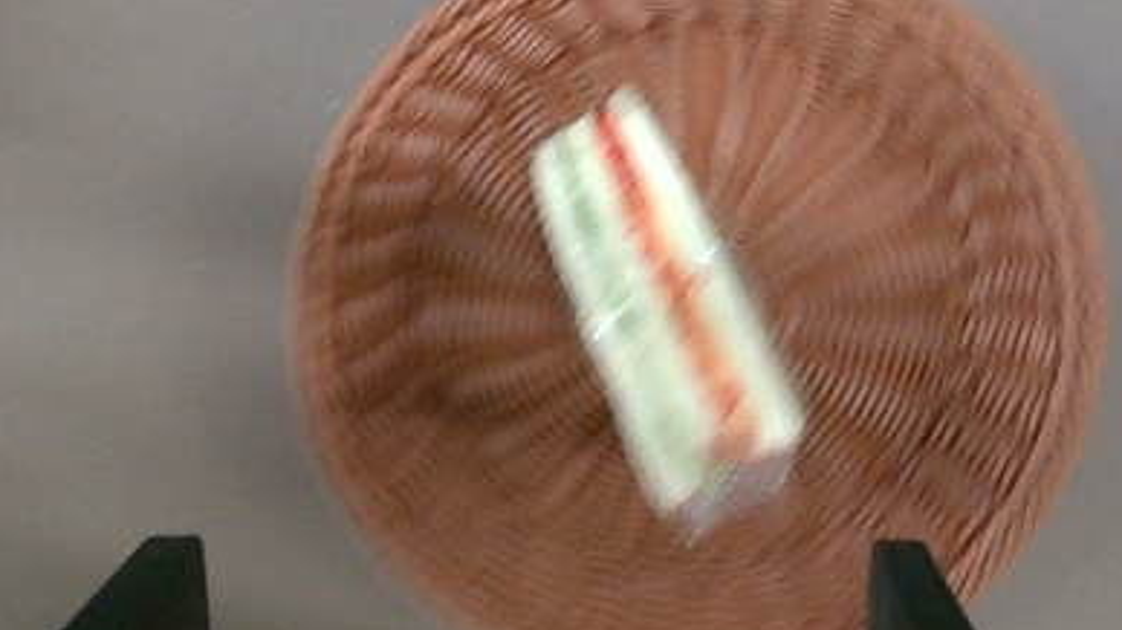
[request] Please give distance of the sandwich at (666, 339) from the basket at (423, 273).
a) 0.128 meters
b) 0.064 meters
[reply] a) 0.128 meters
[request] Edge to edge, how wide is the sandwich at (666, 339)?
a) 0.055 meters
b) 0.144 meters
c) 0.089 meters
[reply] a) 0.055 meters
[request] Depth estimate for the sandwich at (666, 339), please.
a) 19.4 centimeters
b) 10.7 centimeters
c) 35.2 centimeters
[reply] c) 35.2 centimeters
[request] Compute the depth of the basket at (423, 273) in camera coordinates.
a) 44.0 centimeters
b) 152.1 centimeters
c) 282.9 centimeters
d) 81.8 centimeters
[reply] a) 44.0 centimeters
